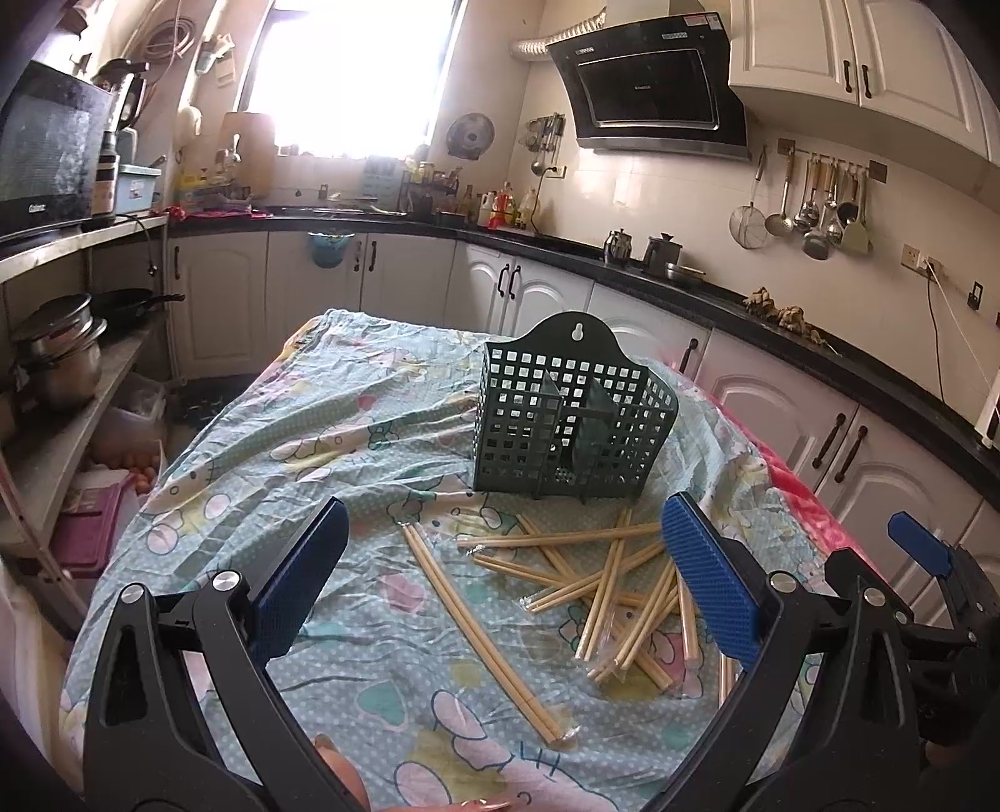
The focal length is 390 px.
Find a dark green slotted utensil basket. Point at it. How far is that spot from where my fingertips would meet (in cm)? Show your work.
Where the fingertips would meet: pixel (498, 498), depth ≈ 13.1 cm
Dark green slotted utensil basket: pixel (572, 419), depth ≈ 33.2 cm
Forward = object depth - fingertip depth = 33.2 - 13.1 = 20.1 cm
Right of the fingertips ≈ 6.4 cm
Down from the fingertips ≈ -1.6 cm
Total distance = √(forward² + right² + down²) = √(20.1² + 6.4² + (-1.6)²) = 21.2 cm
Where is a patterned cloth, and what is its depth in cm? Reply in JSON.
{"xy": [300, 450], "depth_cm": 33.7}
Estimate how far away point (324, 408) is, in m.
0.397
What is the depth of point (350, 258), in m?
1.393
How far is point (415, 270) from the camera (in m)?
1.583
